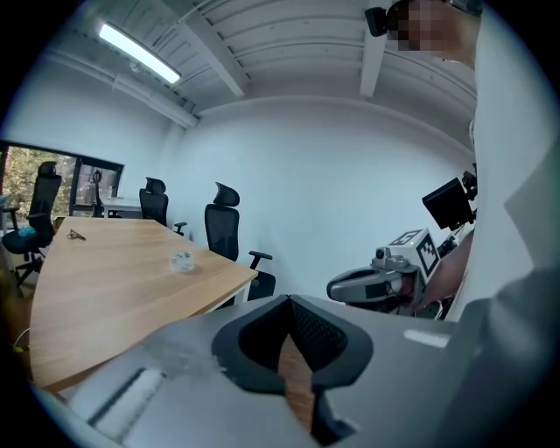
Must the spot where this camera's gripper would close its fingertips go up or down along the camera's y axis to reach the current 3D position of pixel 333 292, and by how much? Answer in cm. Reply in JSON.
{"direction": "down", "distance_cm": 3.3}

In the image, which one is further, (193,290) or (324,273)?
(324,273)

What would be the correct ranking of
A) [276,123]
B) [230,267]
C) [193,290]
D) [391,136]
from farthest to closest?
[276,123] → [391,136] → [230,267] → [193,290]

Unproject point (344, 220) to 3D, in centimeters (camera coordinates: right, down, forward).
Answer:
(58.7, -6.6, 121.0)

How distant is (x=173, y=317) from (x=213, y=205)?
30.20 inches

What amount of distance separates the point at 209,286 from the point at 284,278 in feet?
3.444

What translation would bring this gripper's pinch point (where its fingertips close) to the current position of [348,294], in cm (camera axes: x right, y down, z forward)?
(7.6, 3.3, 4.1)

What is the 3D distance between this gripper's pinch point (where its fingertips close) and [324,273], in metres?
1.289

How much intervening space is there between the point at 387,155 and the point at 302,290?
169.1cm

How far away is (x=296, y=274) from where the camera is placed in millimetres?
1343

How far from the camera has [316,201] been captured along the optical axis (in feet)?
4.194

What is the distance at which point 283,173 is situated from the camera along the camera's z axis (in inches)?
53.59

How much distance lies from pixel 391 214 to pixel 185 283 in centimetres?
159.7

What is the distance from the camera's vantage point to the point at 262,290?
3.334 ft

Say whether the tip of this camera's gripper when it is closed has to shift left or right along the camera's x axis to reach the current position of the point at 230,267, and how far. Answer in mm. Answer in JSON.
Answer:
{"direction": "left", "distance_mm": 268}

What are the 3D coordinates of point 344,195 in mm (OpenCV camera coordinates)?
(591, -315, 1202)

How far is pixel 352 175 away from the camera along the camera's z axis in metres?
1.173

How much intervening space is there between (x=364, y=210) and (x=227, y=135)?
6.494 ft

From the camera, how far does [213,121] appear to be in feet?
5.421

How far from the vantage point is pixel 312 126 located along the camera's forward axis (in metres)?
1.258

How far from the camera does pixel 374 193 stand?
1.119 meters

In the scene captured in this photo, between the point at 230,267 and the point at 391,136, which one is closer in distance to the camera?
the point at 230,267

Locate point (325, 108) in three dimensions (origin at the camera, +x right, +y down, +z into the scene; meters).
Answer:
(0.489, -1.416, 1.205)

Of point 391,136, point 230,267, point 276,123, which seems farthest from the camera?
point 276,123

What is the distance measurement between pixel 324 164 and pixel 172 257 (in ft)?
4.636

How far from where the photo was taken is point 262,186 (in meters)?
1.431
